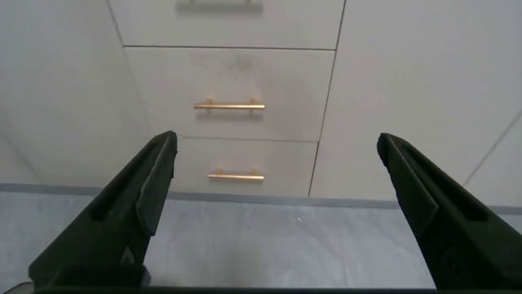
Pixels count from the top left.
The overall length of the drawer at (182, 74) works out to thirty-nine centimetres.
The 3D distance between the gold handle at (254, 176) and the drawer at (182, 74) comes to thirty-one centimetres.
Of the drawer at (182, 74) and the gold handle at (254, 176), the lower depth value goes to the drawer.
